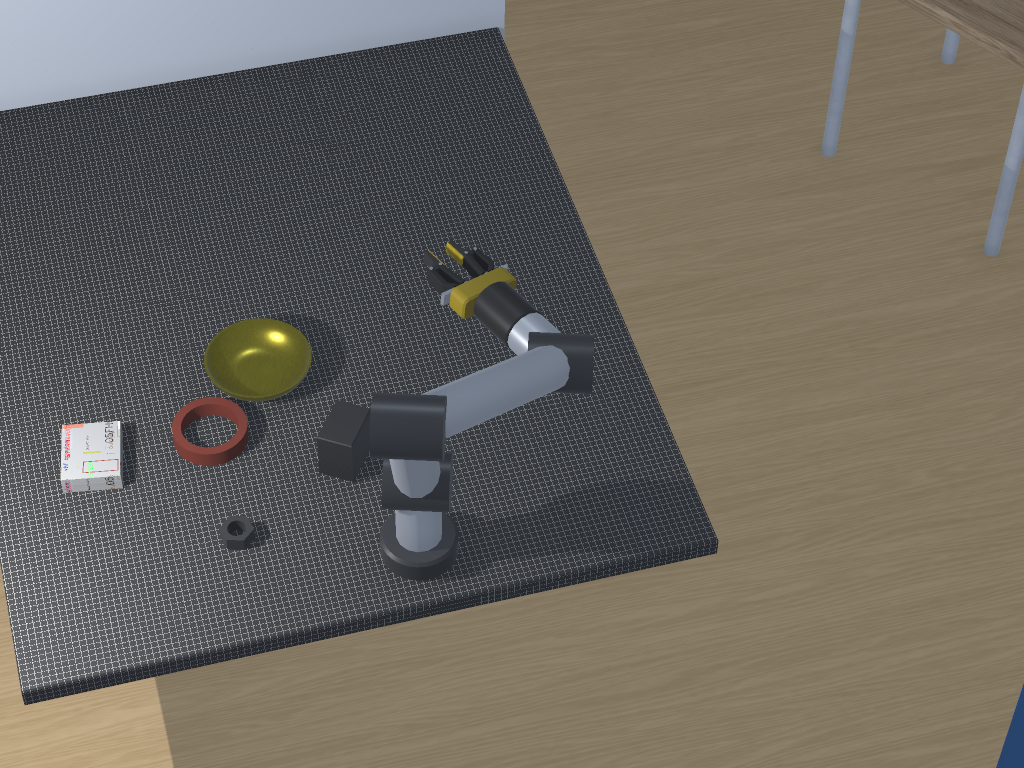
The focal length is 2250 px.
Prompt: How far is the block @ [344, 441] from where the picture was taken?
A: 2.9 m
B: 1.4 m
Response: A

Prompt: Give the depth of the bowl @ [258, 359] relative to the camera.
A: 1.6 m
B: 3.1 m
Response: B

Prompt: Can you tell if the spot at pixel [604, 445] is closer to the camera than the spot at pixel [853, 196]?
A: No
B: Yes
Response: B

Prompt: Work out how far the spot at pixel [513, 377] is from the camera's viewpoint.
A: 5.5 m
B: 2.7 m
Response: B

